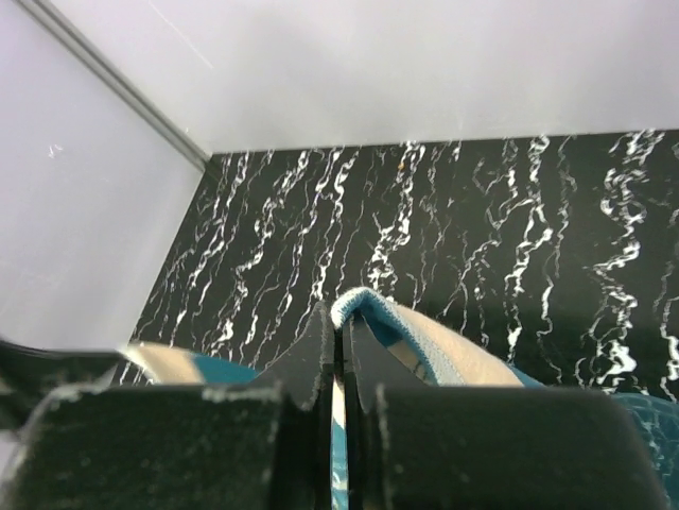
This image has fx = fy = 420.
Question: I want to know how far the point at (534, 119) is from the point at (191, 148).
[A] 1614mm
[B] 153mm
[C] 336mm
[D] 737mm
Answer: D

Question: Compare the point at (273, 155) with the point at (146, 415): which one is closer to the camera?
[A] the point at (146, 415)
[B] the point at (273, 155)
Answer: A

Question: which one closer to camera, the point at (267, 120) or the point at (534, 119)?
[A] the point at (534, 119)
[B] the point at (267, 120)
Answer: A

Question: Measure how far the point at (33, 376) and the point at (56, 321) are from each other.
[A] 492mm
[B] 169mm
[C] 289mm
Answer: A

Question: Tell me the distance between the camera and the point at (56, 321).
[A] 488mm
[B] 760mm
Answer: B

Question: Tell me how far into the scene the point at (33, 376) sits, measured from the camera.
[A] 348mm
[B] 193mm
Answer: A

